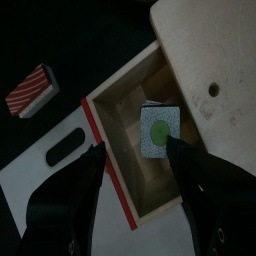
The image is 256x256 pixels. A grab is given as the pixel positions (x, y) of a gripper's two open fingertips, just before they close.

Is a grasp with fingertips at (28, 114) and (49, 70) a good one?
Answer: No

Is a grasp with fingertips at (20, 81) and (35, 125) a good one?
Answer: Yes

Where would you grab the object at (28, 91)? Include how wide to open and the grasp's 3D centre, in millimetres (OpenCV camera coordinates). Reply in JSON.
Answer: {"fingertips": [[27, 73], [50, 113]], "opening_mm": 69, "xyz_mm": [-155, -46, 266]}

